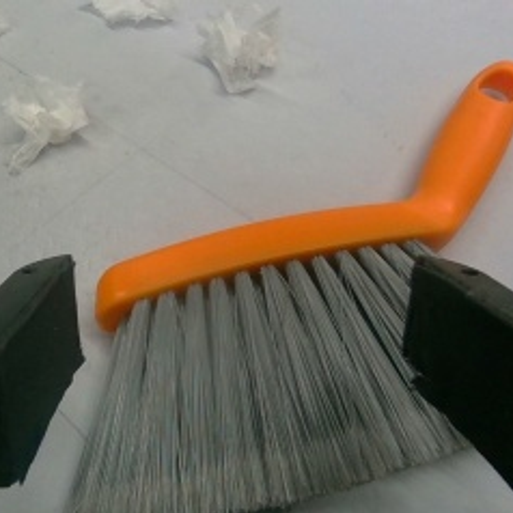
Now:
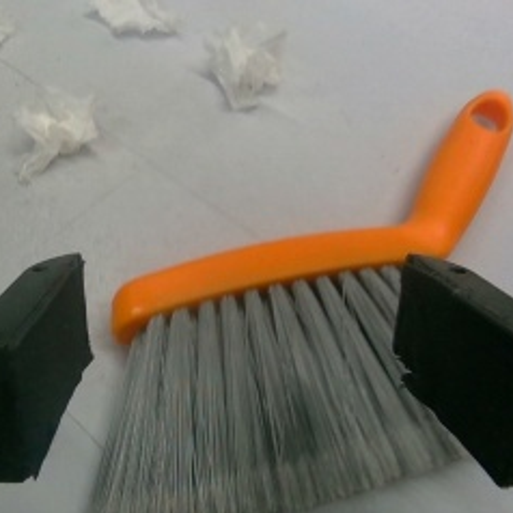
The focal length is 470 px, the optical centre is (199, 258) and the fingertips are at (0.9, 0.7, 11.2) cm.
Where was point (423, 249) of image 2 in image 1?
[430, 228]
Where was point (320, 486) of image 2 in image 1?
[314, 475]
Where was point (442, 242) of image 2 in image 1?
[450, 217]
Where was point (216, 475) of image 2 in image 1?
[201, 465]
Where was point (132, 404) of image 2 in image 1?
[114, 394]
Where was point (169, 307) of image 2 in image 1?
[155, 290]
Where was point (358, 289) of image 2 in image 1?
[357, 269]
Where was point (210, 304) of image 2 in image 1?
[198, 288]
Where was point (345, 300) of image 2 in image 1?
[343, 280]
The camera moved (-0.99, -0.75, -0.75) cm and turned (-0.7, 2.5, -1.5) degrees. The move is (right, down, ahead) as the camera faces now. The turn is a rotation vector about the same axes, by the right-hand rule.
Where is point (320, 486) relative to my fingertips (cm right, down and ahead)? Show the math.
Same point in image 1: (314, 475)
Lens distortion: small
With the camera's turn undone = (314, 475) rotated by (0.7, -2.5, 1.5) degrees = (286, 469)
Disparity in x = 286 − 320 = -34 px
Pixels from centre = 286 − 199 = 87 px
Depth = (focal length × move right − pixels from centre × move ahead) ÷ disparity = (470 × (-0.99) − 87 × (-0.75)) ÷ (-34) = (-465.3 − (-65.25)) ÷ (-34) = -400.05 ÷ (-34) = 11.8 cm
Right of the camera = (x − centre x) × depth ÷ focal length = (320 − 199) × 11.8 ÷ 470 = 3.0 cm
Down from the camera = (y − centre y) × depth ÷ focal length = (486 − 258) × 11.8 ÷ 470 = 5.7 cm
From the fingertips = (right, down, depth) − fingertips = (3.0, 5.7, 11.8) − (0.9, 0.7, 11.2) = (2.1, 5.0, 0.6) cm
If I closed now, would that point be between the fingertips? no
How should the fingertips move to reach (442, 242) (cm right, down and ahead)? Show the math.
Same point in image 1: (450, 217)
Lens distortion: small
With the camera's turn undone = (450, 217) rotated by (0.7, -2.5, 1.5) degrees = (426, 218)
Disparity in y = 218 − 242 = -24 px
Pixels from centre = 218 − 258 = -40 px
Depth = (focal length × move down − pixels from centre × move ahead) ÷ disparity = (470 × (-0.75) − (-40) × (-0.75)) ÷ (-24) = (-352.5 − 30) ÷ (-24) = -382.5 ÷ (-24) = 15.9 cm
Right of the camera = (x − centre x) × depth ÷ focal length = (442 − 199) × 15.9 ÷ 470 = 8.2 cm
Down from the camera = (y − centre y) × depth ÷ focal length = (242 − 258) × 15.9 ÷ 470 = -0.5 cm
From the fingertips = (right, down, depth) − fingertips = (8.2, -0.5, 15.9) − (0.9, 0.7, 11.2) = (7.3, -1.2, 4.7) cm
If I closed now, would that point be between the fingertips? no
